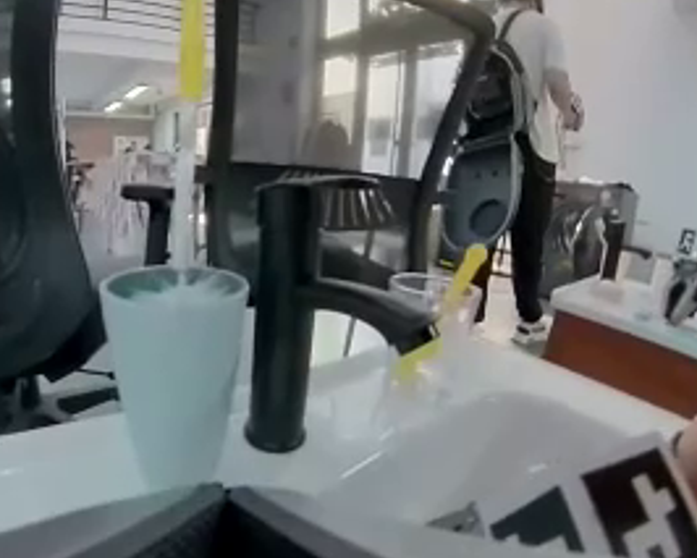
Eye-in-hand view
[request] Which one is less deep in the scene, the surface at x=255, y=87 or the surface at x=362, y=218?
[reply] surface at x=255, y=87
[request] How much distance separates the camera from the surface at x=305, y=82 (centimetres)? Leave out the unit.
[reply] 61.9
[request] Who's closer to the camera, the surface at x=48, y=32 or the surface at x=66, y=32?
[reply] surface at x=48, y=32
